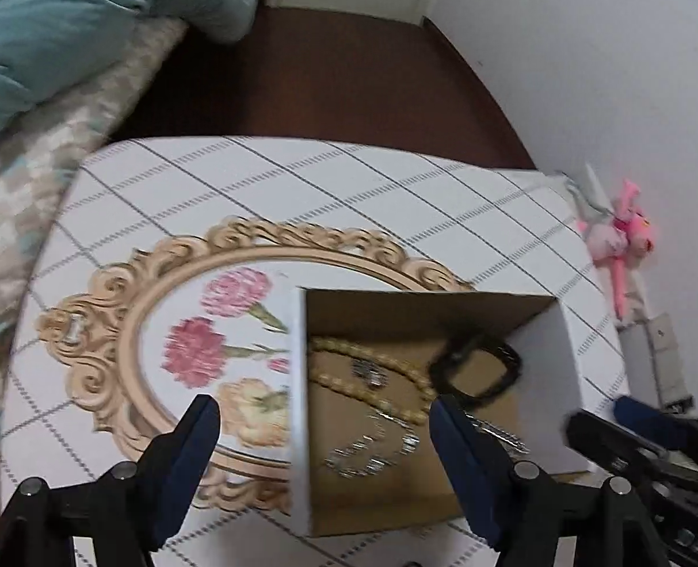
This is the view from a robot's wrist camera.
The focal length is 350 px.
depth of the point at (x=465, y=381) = 0.241 m
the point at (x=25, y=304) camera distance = 0.194 m
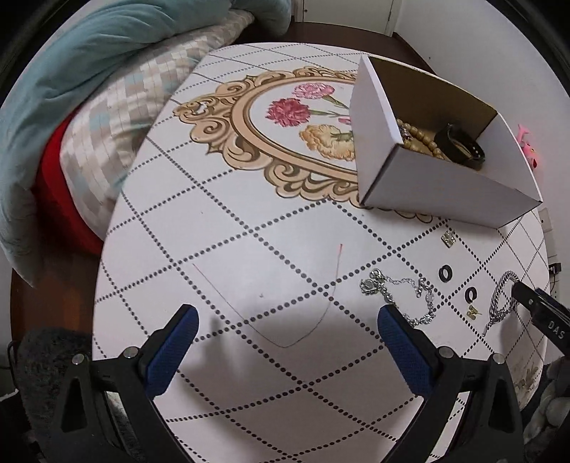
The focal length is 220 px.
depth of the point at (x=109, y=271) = 0.144 m
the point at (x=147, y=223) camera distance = 0.156 m
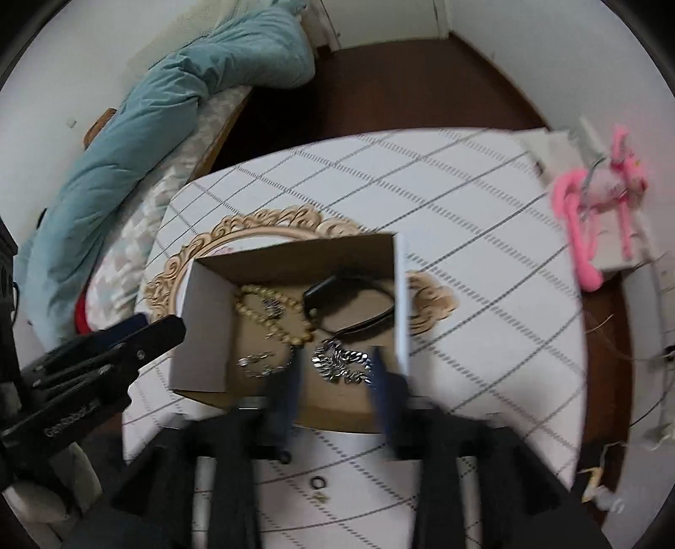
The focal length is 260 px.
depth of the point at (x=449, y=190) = 0.234 m
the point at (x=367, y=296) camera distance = 0.221 m
